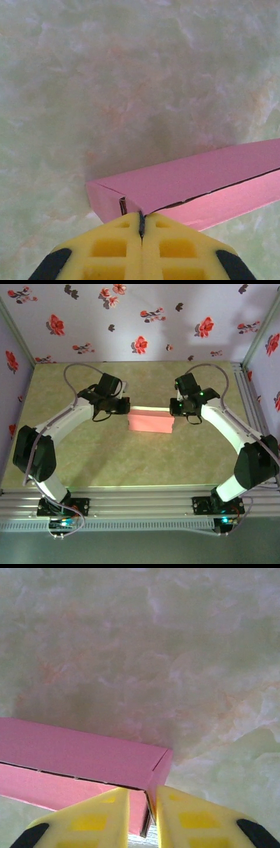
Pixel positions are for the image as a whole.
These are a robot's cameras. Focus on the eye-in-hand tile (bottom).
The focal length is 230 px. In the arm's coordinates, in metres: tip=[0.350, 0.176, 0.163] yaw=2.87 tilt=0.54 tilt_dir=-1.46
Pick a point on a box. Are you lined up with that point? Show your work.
Box: pixel (55, 749)
Where the gripper would land: (146, 791)
Offset right in the picture ≈ -0.070 m
Offset up in the picture ≈ 0.014 m
Picture right, in the arm's axes = (cos(yaw), sin(yaw)) = (cos(2.87), sin(2.87)) = (-0.963, 0.268)
Picture up, in the arm's axes = (-sin(yaw), cos(yaw)) = (-0.268, -0.963)
Move = offset right * picture right + offset up * picture up = -0.070 * (-0.963, 0.268) + 0.014 * (-0.268, -0.963) = (0.064, -0.032) m
New position = tip + move = (0.350, 0.176) + (0.064, -0.032) = (0.414, 0.144) m
Length of the move = sqrt(0.064^2 + (-0.032)^2) = 0.072 m
Lined up (within 0.02 m)? 0.072 >= 0.02, so no
